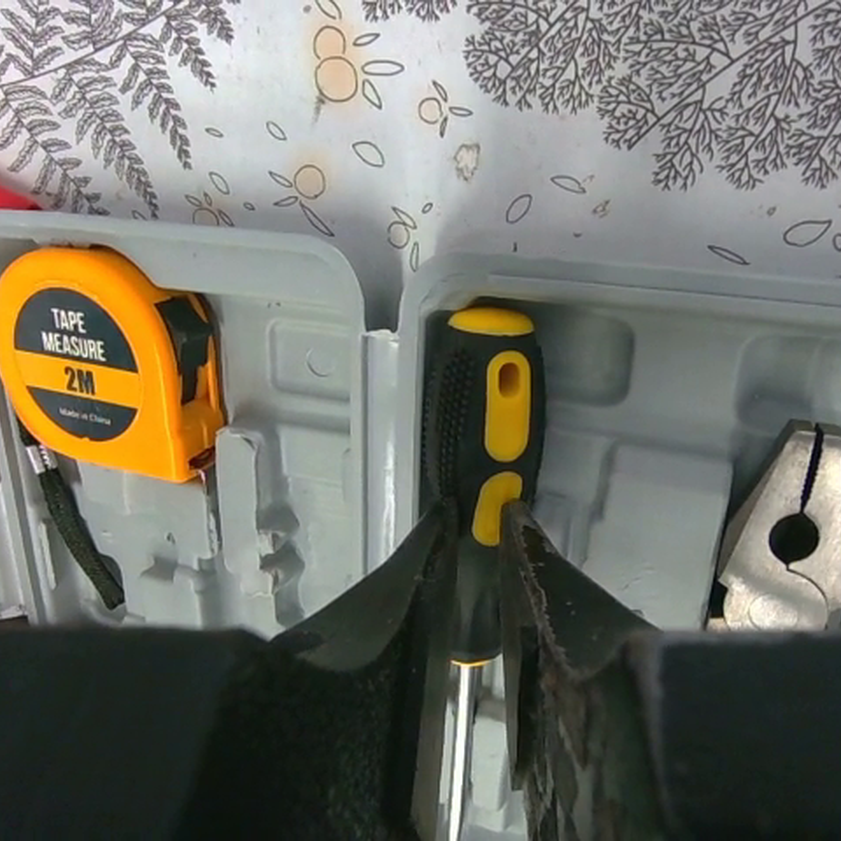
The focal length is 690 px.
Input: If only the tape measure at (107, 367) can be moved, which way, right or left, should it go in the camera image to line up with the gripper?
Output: right
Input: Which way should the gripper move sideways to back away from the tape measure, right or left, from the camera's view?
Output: right
